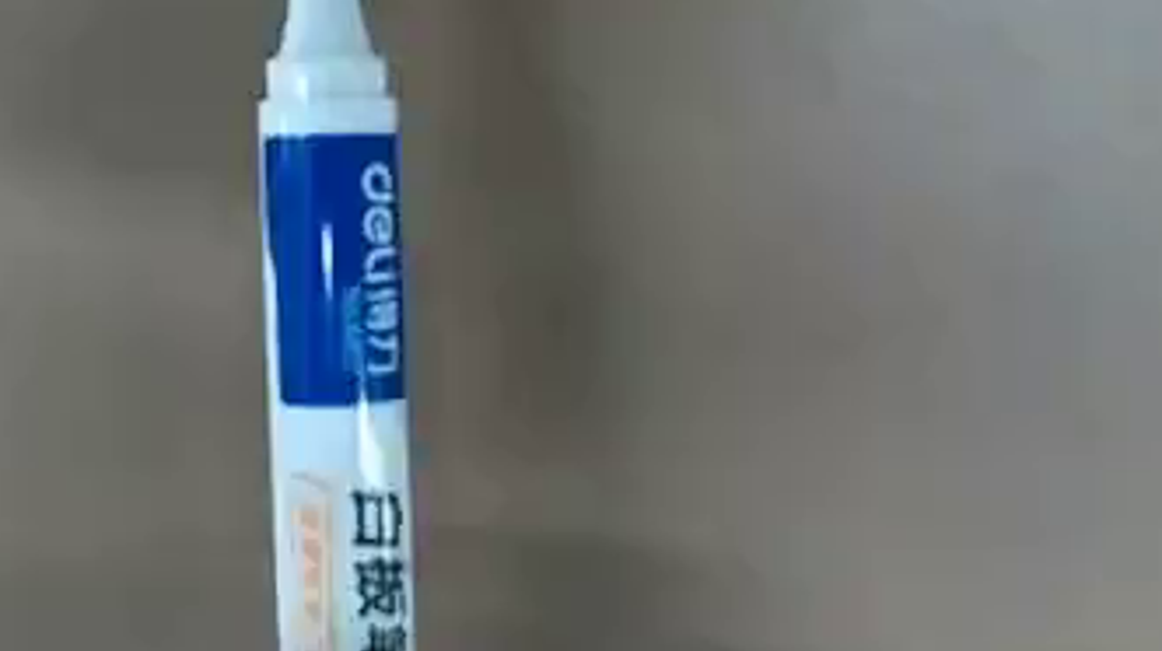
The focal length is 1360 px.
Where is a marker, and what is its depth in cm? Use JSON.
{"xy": [327, 113], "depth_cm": 13.3}
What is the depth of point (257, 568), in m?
0.184
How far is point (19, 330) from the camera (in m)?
0.182
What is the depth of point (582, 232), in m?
0.167
